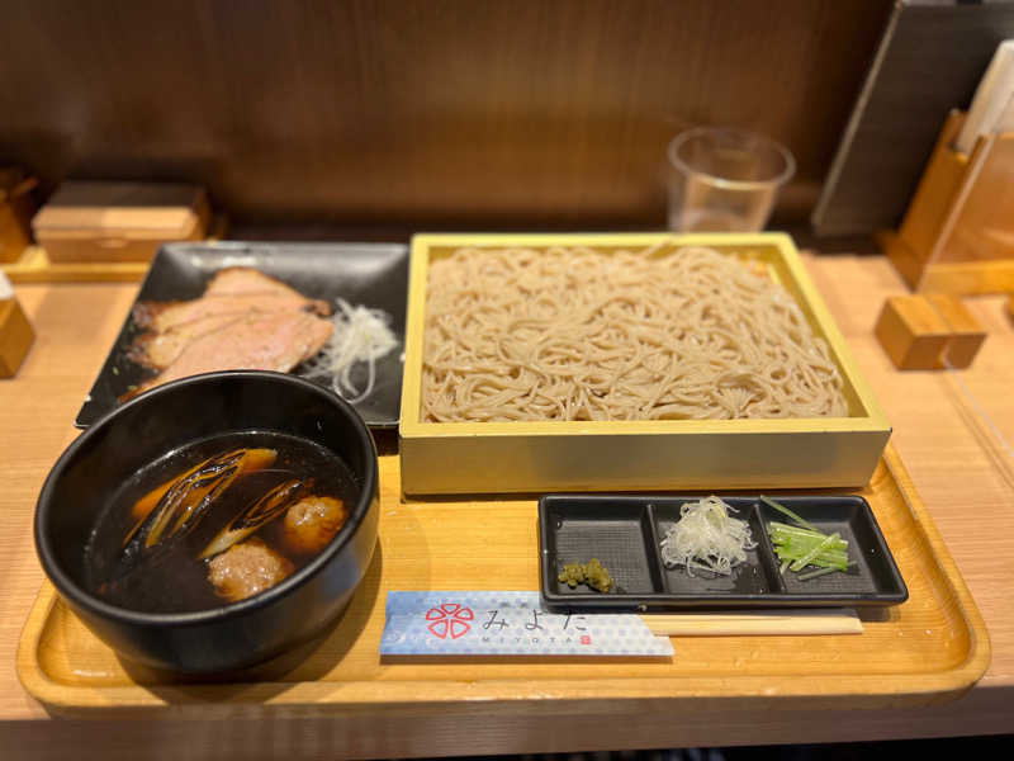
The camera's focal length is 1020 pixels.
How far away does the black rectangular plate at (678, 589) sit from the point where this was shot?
46.0 cm.
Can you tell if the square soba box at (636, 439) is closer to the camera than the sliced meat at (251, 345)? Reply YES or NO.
YES.
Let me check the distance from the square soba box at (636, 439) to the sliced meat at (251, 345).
21.6 cm.
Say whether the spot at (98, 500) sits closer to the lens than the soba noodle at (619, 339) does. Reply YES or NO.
YES.
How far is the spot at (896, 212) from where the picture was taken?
66.5 cm.
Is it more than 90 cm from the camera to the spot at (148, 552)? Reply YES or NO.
NO.
